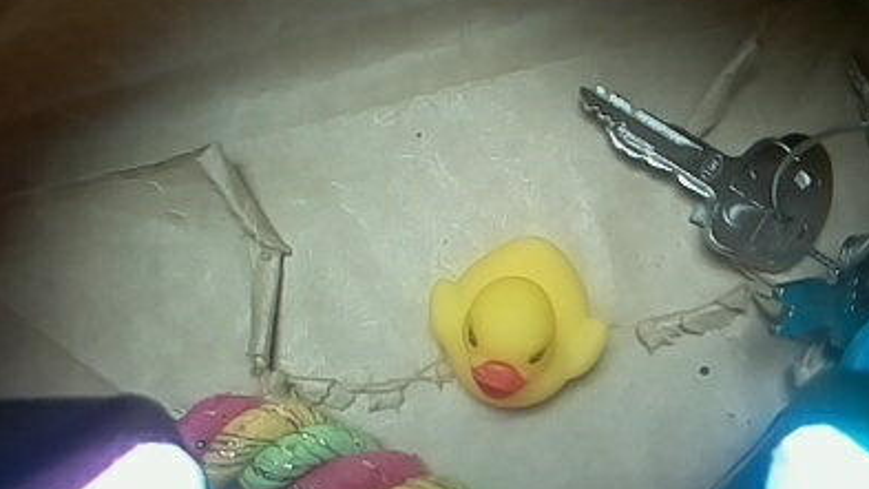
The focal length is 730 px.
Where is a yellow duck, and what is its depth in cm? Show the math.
Location: (518, 333)
Opposite edges: (479, 260), (556, 393)
Apparent size = sqrt((556 - 479)^2 + (393 - 260)^2) = 154 px
Real size: about 3.0 cm
Distance from the camera = focal length * real size / apparent size = 730 * 3.0 / 154 = 14.2 cm
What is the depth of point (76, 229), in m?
0.168
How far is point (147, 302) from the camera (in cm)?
16.3
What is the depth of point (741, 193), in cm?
15.8
